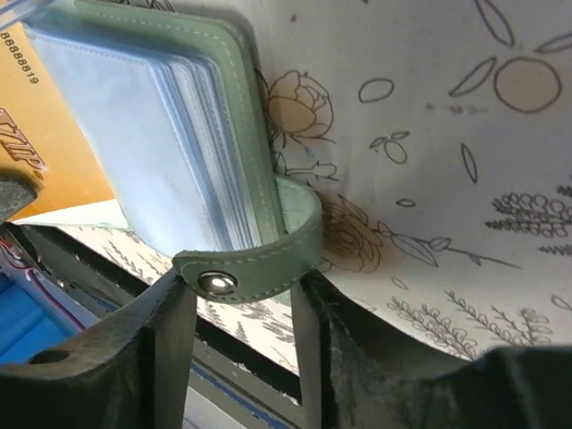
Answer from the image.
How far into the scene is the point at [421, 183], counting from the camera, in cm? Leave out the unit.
10
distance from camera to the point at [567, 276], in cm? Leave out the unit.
9
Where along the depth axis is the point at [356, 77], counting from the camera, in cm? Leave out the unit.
9
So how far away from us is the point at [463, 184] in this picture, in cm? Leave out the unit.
9
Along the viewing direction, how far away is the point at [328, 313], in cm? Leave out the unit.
10
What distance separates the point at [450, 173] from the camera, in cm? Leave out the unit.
9
